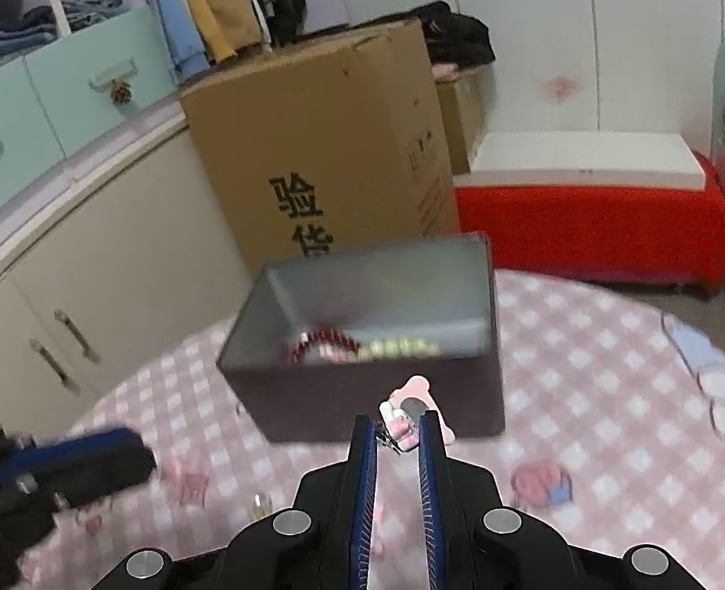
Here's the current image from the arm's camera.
### At what distance from the camera does the spot at 712,327 appear? Roughly is fine.
About 106 cm.

### Which is farther out, the spot at 133,476 or the spot at 479,154?
The spot at 479,154.

### Depth to the spot at 622,278, please. Roughly is fine.
About 119 cm.

### Work out how far the spot at 527,136 is from the camera's viewpoint. Roughly is fine.
About 135 cm.

### Checking: how far is the spot at 478,76 from my camera right now? Roughly is fine.
About 133 cm.

### What is the distance between the camera and the spot at 355,119? Roughly is fine.
About 79 cm.

### Can you measure the spot at 355,119 to the spot at 133,476? Roughly is fine.
About 74 cm.

### how far between the spot at 622,278 and the spot at 527,136
Roughly is fine.
About 52 cm.

